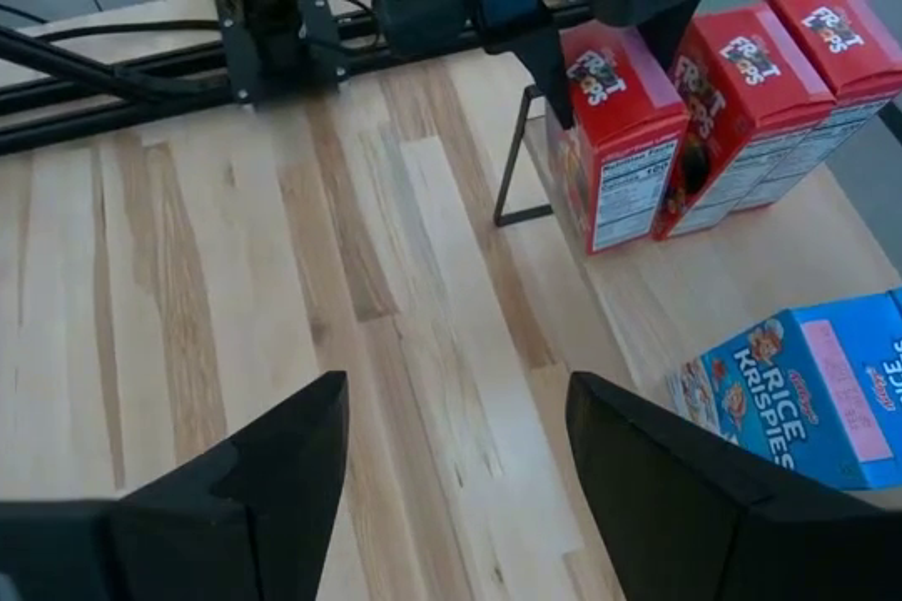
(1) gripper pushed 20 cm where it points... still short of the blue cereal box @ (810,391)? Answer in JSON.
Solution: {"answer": false}
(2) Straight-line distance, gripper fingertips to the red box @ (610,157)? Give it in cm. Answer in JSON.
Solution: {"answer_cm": 18.4}
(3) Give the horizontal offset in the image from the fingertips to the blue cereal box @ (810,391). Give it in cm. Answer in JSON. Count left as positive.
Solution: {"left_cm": -14.9}
